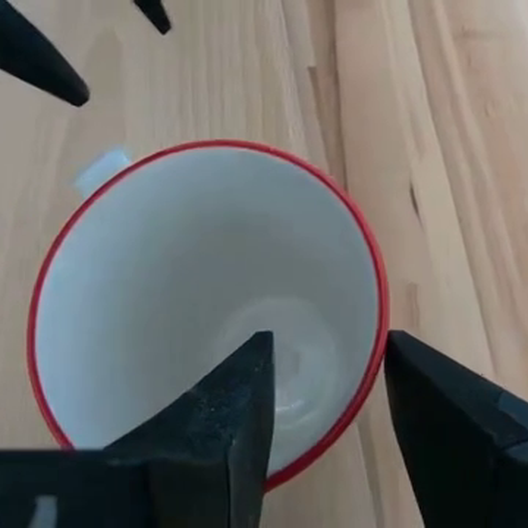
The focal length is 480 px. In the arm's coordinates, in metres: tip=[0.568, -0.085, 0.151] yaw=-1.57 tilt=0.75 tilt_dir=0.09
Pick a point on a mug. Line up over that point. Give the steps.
Mug: at (204, 294)
Spot straight below the gripper: (334, 408)
Offset right in the image ~ -0.038 m
Offset up in the image ~ 0.023 m
Image right, in the arm's axes = (cos(yaw), sin(yaw)) = (cos(-1.57), sin(-1.57)) = (0.001, -1.000)
Image up, in the arm's axes = (-sin(yaw), cos(yaw)) = (1.000, 0.001)
Move = offset right * image right + offset up * image up = -0.038 * (0.001, -1.000) + 0.023 * (1.000, 0.001) = (0.023, 0.038) m
Goal = tip + move = (0.568, -0.085) + (0.023, 0.038) = (0.591, -0.047) m
Distance to move = sqrt(0.023**2 + 0.038**2) = 0.044 m
Lined up before the move (within 0.02 m)? 0.044 >= 0.02, so no
